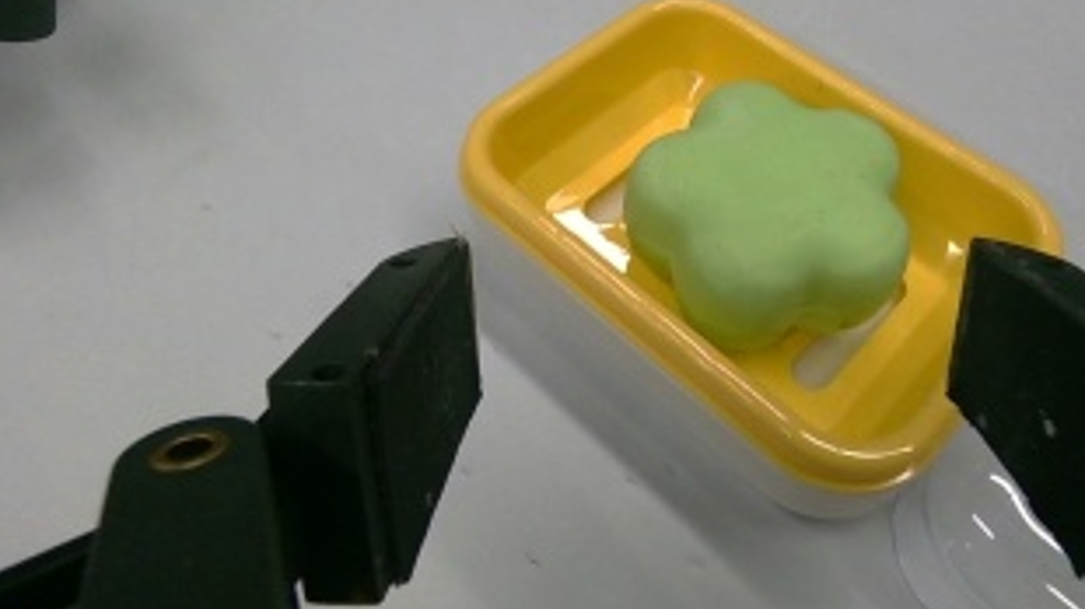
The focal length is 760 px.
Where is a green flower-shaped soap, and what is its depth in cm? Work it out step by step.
Position in the image: (768, 222)
Edge pixels: (634, 241), (893, 182)
Span in pixels = √((893 - 634)² + (241 - 182)²) = 266 px
True span ≈ 6.0 cm
Depth = focal length × true span / span in pixels = 760 × 6.0 / 266 = 17.1 cm
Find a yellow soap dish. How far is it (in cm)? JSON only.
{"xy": [834, 404], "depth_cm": 17.6}
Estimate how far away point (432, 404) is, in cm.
8.1
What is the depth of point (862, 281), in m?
0.159
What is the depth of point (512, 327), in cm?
19.6
